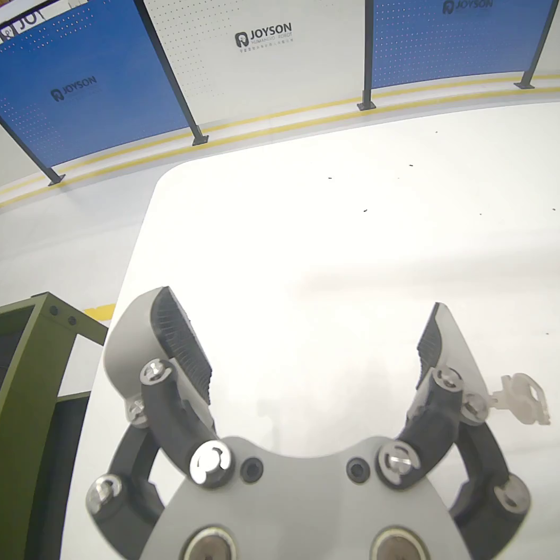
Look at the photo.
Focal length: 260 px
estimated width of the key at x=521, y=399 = 2.8 centimetres
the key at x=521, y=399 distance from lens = 14.6 centimetres
